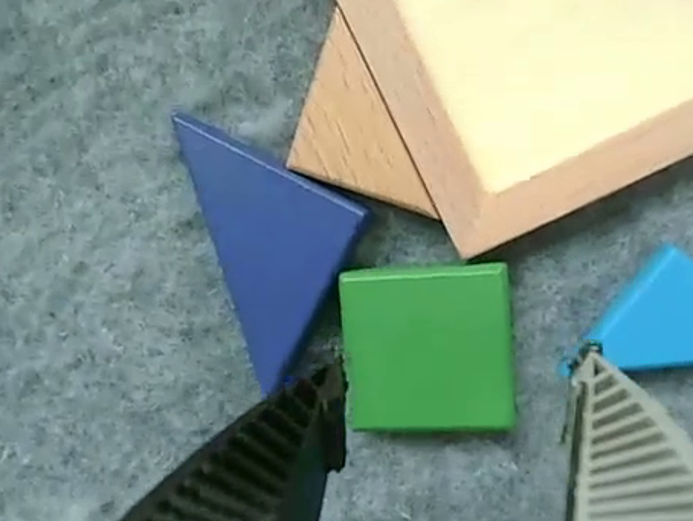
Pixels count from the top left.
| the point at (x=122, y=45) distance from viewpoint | 161 millimeters |
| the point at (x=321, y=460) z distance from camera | 113 millimeters |
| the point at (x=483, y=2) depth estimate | 142 millimeters |
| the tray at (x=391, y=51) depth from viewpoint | 140 millimeters |
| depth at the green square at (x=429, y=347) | 141 millimeters |
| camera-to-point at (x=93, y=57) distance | 163 millimeters |
